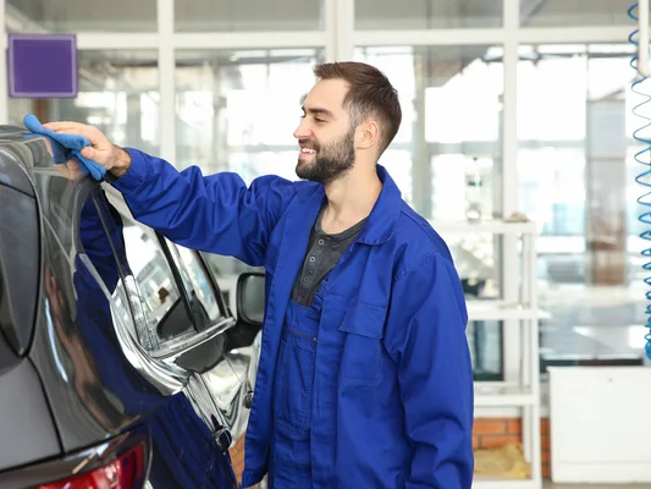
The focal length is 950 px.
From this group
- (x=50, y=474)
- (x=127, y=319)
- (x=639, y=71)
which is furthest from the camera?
(x=639, y=71)

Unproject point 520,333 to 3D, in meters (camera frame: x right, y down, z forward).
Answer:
(1.11, 0.50, 5.44)

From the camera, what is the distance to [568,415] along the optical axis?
17.1 feet

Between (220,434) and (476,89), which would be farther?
(476,89)

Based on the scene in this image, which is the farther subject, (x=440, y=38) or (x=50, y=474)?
(x=440, y=38)

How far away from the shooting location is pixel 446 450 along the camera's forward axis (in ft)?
6.56

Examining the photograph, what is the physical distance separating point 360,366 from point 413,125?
3531 mm

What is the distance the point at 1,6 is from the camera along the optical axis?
17.2 feet

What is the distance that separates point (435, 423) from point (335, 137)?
739mm

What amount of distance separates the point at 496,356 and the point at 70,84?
286 cm

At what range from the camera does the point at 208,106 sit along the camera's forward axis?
5435mm

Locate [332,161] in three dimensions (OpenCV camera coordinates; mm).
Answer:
(18, -199, 2303)

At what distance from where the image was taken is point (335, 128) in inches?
91.9

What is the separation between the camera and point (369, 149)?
2.39 m

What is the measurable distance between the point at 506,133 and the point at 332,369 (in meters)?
3.56

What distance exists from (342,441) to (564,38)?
390cm

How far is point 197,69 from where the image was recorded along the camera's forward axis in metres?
5.42

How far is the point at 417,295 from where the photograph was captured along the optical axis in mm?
2072

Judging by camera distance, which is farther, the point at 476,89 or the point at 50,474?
the point at 476,89

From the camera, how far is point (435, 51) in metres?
5.41

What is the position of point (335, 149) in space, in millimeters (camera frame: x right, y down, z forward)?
(24, -230, 2317)

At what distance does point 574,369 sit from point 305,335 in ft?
11.0

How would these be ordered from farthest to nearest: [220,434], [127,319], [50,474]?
1. [220,434]
2. [127,319]
3. [50,474]
